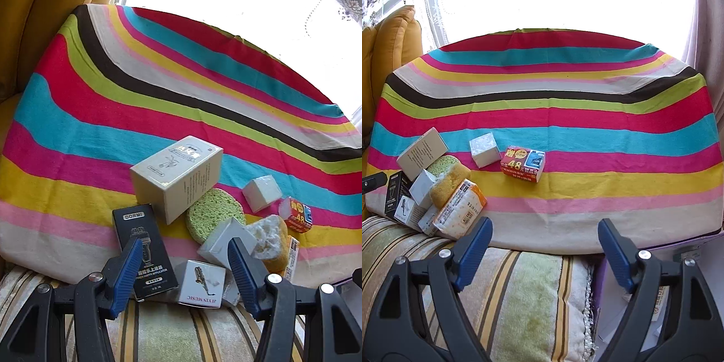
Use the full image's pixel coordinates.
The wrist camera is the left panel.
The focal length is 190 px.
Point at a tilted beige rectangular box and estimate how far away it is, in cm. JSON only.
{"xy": [177, 174], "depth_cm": 17.3}
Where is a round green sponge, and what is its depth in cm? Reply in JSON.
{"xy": [212, 216], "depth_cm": 22.0}
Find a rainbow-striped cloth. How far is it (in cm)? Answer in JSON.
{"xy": [94, 150], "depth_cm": 23.0}
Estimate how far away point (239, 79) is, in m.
0.48
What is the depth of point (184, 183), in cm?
17.7
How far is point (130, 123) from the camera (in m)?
0.27
